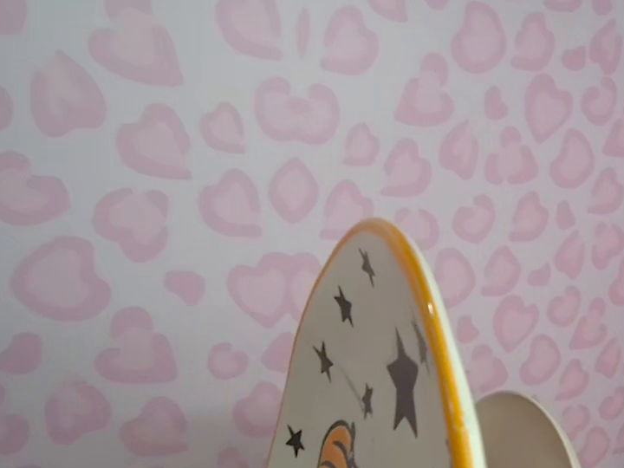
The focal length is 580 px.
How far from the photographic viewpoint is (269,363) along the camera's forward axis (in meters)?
0.667

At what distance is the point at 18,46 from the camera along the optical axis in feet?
1.842

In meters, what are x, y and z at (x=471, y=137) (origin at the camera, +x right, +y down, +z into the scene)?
(0.187, -0.107, 0.676)

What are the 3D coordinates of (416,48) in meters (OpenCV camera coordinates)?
(0.115, -0.186, 0.640)

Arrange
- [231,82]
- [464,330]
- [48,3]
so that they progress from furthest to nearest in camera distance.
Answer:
[464,330]
[231,82]
[48,3]

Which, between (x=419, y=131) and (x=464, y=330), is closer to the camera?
(x=419, y=131)

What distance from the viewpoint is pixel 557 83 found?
2.255ft

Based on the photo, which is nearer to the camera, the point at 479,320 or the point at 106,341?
the point at 106,341

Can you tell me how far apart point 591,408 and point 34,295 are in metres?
0.711

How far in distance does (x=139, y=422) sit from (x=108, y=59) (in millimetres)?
318

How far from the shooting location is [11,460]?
619 mm

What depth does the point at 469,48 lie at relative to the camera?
654 mm

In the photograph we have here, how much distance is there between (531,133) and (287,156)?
29.7cm

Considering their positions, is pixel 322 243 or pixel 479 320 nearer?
pixel 322 243

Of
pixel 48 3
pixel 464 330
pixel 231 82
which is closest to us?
pixel 48 3

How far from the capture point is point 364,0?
2.033 ft

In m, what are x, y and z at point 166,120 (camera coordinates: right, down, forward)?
(-0.118, -0.091, 0.599)

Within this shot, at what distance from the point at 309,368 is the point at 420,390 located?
69 mm

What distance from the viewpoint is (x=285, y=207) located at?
0.640m

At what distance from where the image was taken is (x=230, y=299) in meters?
0.642

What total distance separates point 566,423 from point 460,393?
2.687 feet

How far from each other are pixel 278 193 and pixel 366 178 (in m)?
0.093

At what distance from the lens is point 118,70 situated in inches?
22.90
